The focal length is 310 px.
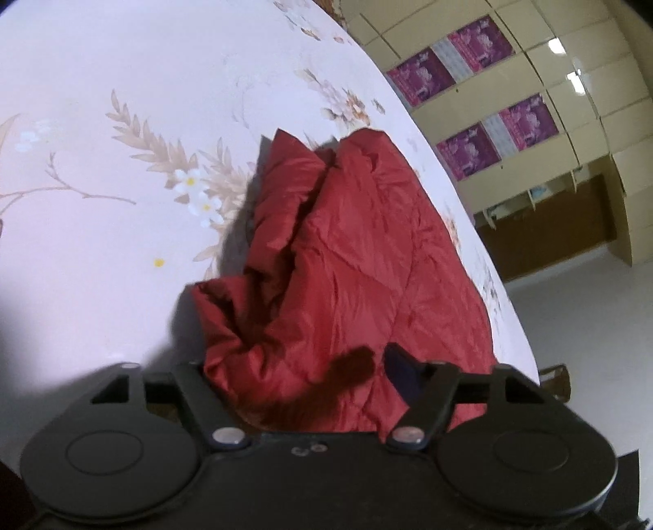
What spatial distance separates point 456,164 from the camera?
2.283 m

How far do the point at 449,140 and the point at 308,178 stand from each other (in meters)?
2.520

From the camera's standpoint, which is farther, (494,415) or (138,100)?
(138,100)

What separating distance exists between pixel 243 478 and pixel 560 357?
301.4 centimetres

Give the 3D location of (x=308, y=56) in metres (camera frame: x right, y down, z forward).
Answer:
(-0.018, -0.303, 0.339)

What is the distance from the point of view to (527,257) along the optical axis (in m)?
2.869

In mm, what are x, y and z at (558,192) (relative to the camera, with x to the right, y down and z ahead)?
(2411, -850, 2299)

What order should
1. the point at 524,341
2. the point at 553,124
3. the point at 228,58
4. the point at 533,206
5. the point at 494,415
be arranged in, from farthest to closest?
the point at 533,206, the point at 553,124, the point at 524,341, the point at 228,58, the point at 494,415

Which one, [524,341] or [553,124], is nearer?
[524,341]

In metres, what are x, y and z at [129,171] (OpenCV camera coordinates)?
(-0.094, -0.052, 0.122)

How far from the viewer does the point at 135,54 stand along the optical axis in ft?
0.445

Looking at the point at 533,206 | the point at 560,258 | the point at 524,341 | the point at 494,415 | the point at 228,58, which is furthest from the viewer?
the point at 560,258

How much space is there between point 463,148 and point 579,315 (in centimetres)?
197.4

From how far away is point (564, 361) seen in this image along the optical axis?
1960 mm

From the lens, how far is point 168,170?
0.140 meters

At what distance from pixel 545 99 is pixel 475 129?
0.705 m

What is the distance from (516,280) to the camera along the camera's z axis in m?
3.109

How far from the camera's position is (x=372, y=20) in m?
1.772

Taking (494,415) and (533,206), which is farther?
(533,206)

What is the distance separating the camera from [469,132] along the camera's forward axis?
2073mm

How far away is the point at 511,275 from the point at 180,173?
12.293 ft

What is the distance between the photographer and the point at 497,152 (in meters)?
2.063

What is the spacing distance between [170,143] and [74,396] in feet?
0.449
